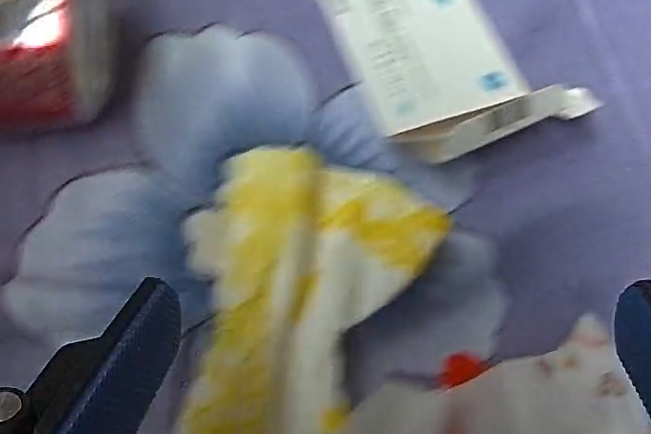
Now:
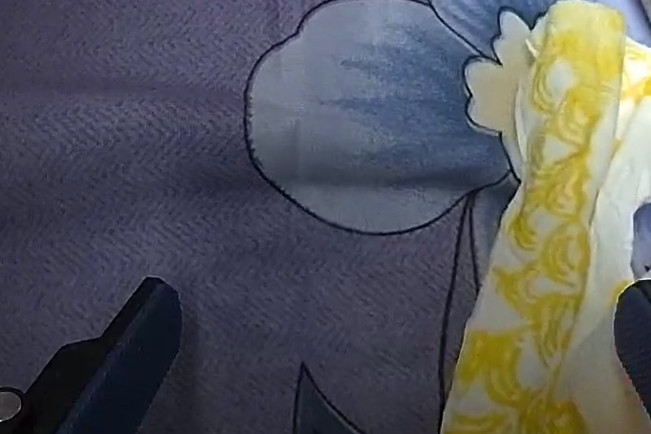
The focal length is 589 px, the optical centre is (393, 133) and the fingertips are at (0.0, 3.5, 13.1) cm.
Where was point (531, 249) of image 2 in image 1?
[219, 383]
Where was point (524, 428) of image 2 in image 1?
out of view
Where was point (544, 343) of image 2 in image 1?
out of view
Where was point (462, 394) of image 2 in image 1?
out of view
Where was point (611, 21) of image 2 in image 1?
[296, 163]
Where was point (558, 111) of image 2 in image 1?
[238, 260]
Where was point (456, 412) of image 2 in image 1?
out of view
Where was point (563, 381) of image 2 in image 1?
out of view
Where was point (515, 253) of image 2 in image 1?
[207, 387]
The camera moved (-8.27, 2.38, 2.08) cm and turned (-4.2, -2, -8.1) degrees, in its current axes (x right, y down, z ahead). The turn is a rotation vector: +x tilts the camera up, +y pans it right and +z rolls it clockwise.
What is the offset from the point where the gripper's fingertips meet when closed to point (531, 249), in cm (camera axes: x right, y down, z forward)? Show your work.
Same point in image 1: (219, 383)
Lens distortion: too large to triangulate
Depth ≈ 12.7 cm
Right of the camera ≈ 3.1 cm
Down from the camera ≈ 2.6 cm
Offset = (right, down, depth) - fingertips = (3.1, 2.6, 12.7) - (0.0, 3.5, 13.1) = (3.1, -0.9, -0.4) cm
Between the fingers? maybe
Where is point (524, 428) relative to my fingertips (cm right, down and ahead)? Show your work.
Same point in image 1: out of view, so can't triangulate
Depth ≈ 11.1 cm
Right of the camera ≈ 2.8 cm
Down from the camera ≈ 6.2 cm
Offset = (right, down, depth) - fingertips = (2.8, 6.2, 11.1) - (0.0, 3.5, 13.1) = (2.8, 2.7, -2.0) cm
Between the fingers? no
